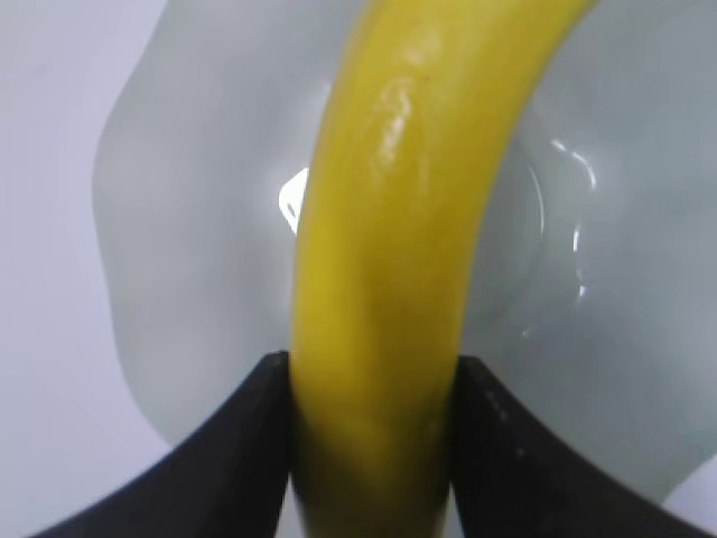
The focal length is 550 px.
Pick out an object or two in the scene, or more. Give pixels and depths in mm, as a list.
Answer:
- banana (392, 224): 88 mm
- plate (189, 224): 203 mm

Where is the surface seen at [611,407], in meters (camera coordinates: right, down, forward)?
(0.096, 0.060, 0.212)

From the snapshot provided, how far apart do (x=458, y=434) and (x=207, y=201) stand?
13.9 centimetres

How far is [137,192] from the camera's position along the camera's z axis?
0.633 ft

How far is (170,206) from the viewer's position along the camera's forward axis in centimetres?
19.9

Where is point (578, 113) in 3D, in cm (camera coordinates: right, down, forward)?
(8.2, -5.0, 20.7)

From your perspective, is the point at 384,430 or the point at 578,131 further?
the point at 578,131

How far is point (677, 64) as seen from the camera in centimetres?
17.3

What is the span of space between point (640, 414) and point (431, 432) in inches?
5.77

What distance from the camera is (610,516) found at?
2.54 inches

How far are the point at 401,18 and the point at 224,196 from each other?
0.142 meters

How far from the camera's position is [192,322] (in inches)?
7.90

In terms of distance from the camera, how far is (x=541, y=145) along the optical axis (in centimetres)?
21.7

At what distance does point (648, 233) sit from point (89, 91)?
233 mm

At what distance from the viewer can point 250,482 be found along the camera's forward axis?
0.082 m

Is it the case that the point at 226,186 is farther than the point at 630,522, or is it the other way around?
the point at 226,186

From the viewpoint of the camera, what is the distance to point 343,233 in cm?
9.1

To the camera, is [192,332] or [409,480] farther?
[192,332]
